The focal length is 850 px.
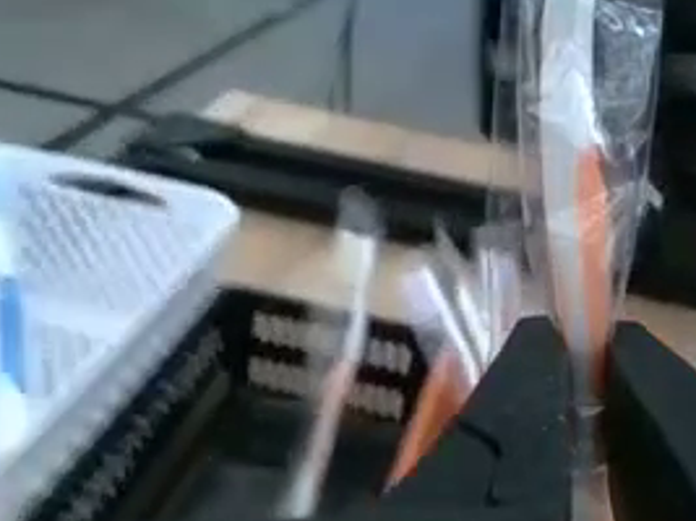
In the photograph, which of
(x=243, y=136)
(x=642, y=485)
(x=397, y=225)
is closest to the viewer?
(x=642, y=485)

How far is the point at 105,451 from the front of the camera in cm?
32.8

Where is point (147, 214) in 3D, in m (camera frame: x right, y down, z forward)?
(-0.094, -0.023, 0.431)

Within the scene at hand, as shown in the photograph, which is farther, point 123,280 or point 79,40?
point 79,40

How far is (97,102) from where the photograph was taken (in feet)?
9.26

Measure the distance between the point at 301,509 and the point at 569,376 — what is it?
261 millimetres

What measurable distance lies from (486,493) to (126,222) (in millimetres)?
392

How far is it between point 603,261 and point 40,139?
267.0cm

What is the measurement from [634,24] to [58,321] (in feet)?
1.33

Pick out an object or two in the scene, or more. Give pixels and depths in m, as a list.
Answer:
- wrapped toothbrush (580, 118): 0.104 m

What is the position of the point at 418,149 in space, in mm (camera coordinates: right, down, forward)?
(57, -88, 667)

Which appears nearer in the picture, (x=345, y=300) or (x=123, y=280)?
(x=345, y=300)

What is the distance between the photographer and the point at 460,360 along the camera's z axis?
36.2cm

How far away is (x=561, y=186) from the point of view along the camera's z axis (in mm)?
103

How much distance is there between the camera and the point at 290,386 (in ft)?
1.36

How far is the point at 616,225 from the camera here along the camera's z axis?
0.10m

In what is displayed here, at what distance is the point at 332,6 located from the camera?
389.2cm

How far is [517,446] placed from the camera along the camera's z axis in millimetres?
71
